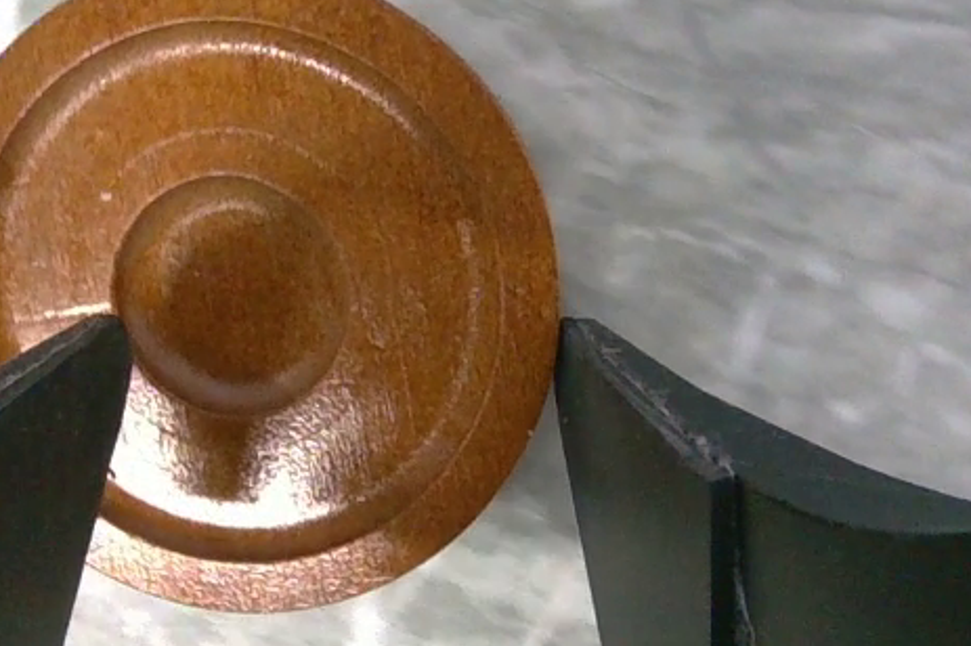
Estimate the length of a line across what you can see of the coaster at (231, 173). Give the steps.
Physical size ≈ 11.0 cm
Edge pixels: (42, 20), (457, 534)
Apparent size = √((457 − 42)² + (534 − 20)²) = 661 px
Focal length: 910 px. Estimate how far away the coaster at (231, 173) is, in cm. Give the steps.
Depth = focal length × physical size / apparent size = 910 × 11.0 / 661 = 15.1 cm
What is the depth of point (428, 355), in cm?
14.9
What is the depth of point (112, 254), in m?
0.16
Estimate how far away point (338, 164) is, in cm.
14.9
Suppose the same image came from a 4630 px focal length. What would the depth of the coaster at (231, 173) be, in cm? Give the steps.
Depth = focal length × physical size / apparent size = 4630 × 11.0 / 661 = 77.0 cm
